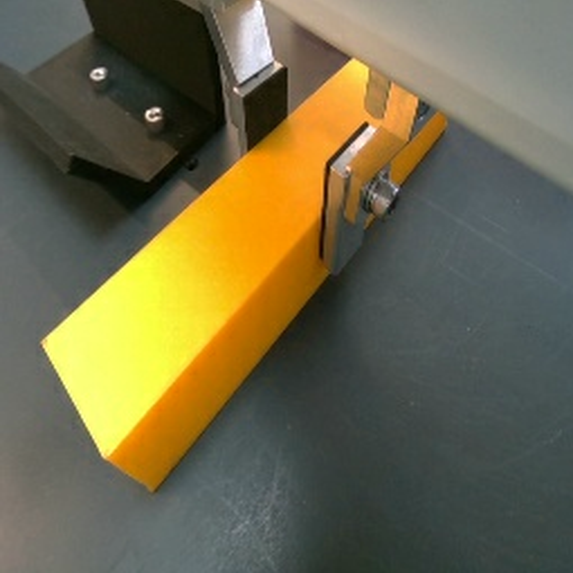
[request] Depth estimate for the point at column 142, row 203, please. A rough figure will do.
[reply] 18 cm.
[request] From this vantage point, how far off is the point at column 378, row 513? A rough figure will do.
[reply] 12 cm.
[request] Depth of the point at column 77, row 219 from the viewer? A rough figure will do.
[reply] 17 cm.
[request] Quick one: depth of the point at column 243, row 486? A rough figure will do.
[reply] 12 cm.
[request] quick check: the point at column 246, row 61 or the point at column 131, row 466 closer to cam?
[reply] The point at column 131, row 466.
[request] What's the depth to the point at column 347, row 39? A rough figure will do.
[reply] 7 cm.
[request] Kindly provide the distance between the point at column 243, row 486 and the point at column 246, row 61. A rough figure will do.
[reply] 12 cm.
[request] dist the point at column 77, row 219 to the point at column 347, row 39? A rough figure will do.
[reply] 15 cm.
